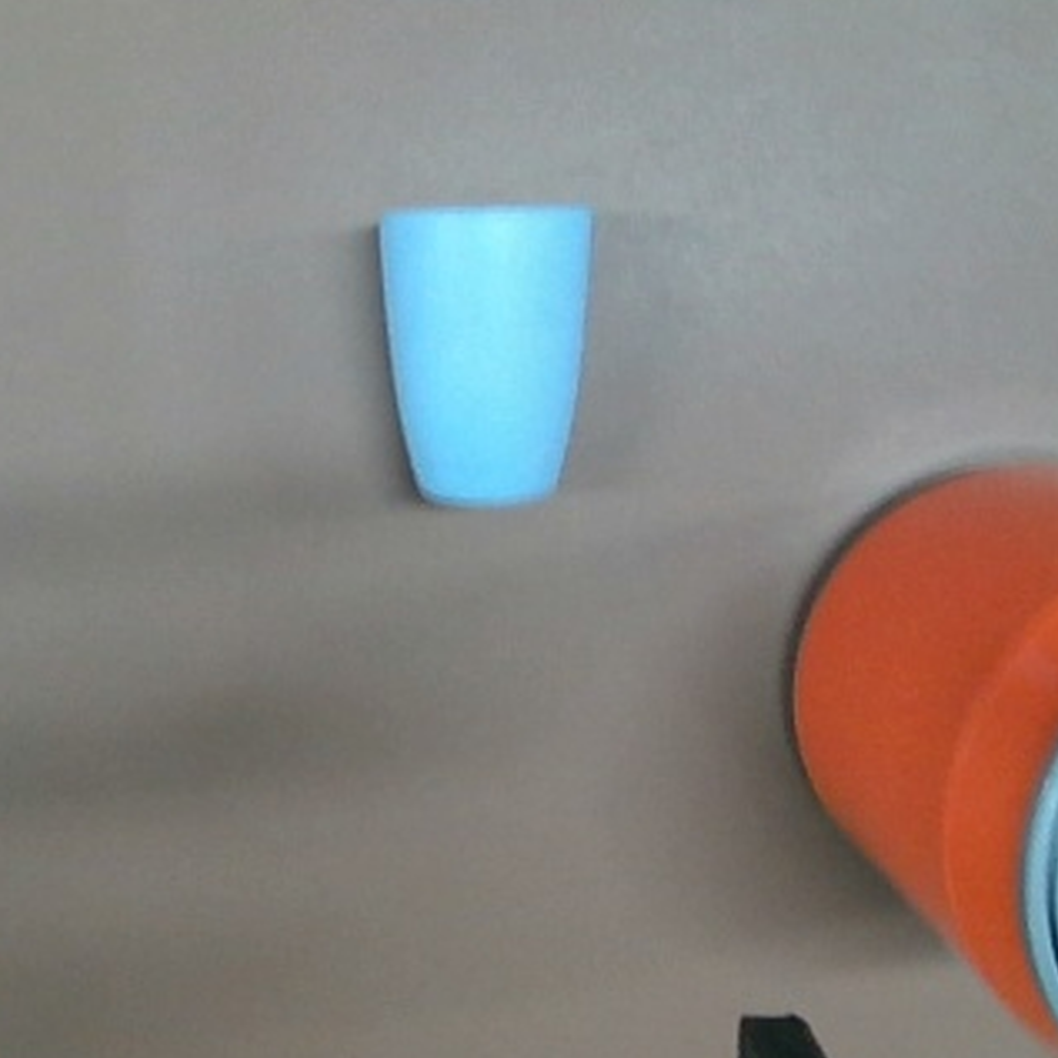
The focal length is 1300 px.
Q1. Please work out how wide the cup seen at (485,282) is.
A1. I'd put it at 7.0 cm.

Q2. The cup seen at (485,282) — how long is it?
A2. It comes to about 10.9 cm.

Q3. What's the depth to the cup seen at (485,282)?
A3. I'd say 44.9 cm.

